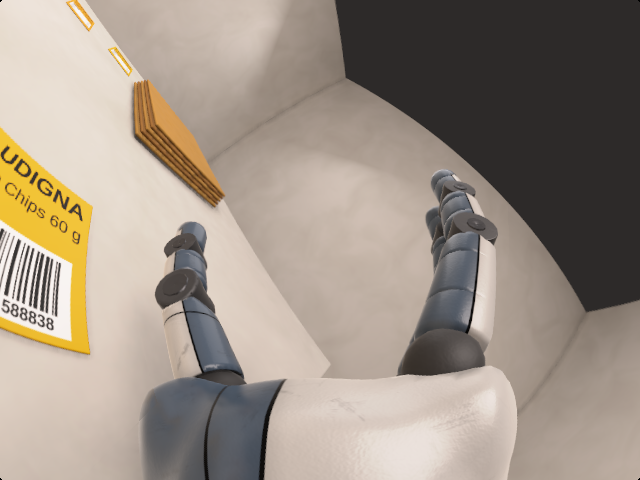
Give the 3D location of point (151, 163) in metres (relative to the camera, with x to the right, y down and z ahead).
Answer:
(-0.312, -0.141, 0.353)

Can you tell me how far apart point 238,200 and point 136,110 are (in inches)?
83.57

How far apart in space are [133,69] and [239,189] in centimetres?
194.2

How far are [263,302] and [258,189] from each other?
2.13m

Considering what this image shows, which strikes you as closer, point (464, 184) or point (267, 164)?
point (464, 184)

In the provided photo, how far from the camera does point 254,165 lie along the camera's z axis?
2.57 meters

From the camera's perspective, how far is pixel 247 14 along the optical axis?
152.3 centimetres

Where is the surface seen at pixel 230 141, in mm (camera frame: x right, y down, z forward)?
(-1131, -1244, 2719)

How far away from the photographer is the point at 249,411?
0.090 ft

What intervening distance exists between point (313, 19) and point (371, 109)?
4.379ft

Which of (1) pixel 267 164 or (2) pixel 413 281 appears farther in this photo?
(1) pixel 267 164

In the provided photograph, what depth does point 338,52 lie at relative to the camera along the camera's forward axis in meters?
2.48

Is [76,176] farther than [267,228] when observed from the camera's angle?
No

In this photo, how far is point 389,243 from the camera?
201.4cm

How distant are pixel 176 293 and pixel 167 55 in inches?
100.43

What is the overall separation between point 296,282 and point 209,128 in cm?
201.0

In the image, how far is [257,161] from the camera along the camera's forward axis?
2584 millimetres

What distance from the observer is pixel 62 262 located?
90 mm

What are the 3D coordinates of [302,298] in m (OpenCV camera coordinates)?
(-0.147, 0.492, 1.978)

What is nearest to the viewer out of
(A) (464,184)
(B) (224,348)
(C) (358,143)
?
(B) (224,348)

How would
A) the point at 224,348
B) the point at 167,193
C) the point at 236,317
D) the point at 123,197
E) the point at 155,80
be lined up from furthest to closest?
the point at 155,80
the point at 167,193
the point at 236,317
the point at 123,197
the point at 224,348

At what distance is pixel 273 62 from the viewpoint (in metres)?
2.17

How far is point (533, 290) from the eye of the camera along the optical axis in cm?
160.1
